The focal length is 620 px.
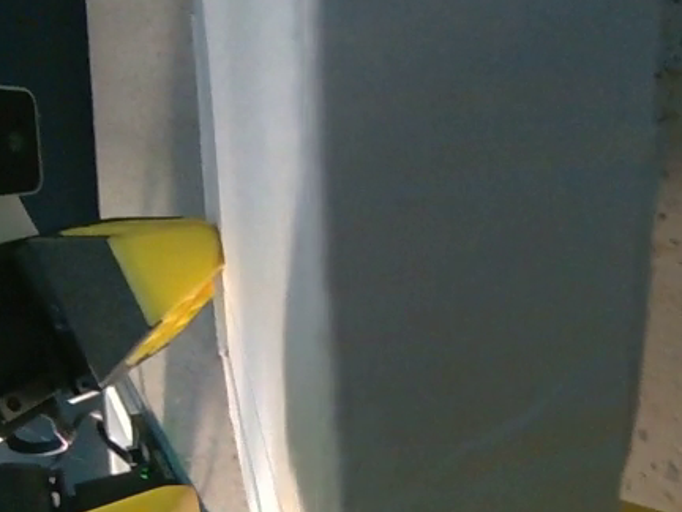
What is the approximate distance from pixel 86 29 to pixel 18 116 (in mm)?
478

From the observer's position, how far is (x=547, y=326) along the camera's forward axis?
6.2 cm

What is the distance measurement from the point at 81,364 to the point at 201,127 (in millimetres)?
132

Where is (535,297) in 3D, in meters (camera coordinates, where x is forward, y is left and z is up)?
(0.062, -0.020, -0.004)

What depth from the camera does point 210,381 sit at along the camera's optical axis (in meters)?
0.356

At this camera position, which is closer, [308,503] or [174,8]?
[308,503]

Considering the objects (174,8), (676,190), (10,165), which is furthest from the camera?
(174,8)

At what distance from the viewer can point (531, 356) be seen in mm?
62

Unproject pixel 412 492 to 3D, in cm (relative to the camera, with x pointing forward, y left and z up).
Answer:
(6.2, -0.7, -2.4)

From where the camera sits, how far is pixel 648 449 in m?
0.111

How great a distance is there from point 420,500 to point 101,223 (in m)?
0.232

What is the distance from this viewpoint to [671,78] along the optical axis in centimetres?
10.3

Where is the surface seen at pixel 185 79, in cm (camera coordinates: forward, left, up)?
(34.5, 8.5, 9.6)

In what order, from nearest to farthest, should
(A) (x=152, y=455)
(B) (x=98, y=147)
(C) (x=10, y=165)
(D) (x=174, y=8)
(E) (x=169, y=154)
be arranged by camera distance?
(C) (x=10, y=165) → (D) (x=174, y=8) → (E) (x=169, y=154) → (A) (x=152, y=455) → (B) (x=98, y=147)

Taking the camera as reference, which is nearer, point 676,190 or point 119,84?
point 676,190

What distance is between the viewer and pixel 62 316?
23.0cm

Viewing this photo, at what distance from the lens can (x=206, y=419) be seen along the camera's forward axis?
37.1cm

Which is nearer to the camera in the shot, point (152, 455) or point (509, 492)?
point (509, 492)

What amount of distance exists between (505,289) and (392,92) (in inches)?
0.87

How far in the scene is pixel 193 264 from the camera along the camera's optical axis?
0.740 feet

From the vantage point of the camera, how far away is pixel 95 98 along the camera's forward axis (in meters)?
0.627
